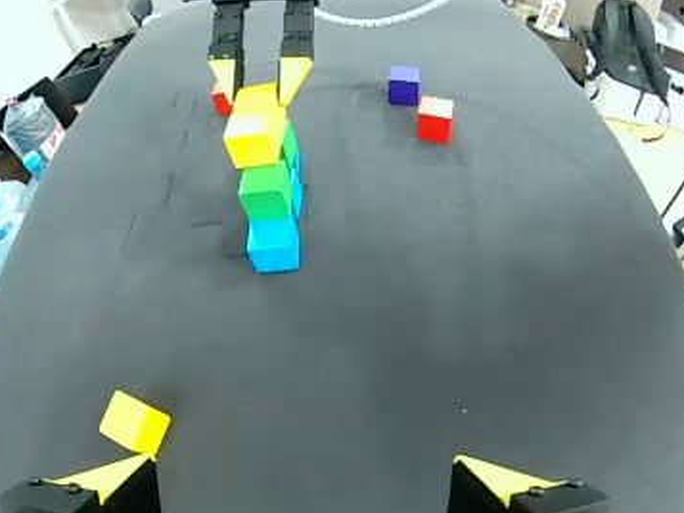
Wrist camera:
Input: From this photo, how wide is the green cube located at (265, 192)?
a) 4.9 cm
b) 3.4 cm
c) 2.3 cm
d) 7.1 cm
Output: b
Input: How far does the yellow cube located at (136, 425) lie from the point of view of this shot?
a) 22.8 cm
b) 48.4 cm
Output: a
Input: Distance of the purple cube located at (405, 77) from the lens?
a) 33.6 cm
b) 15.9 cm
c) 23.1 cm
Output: a
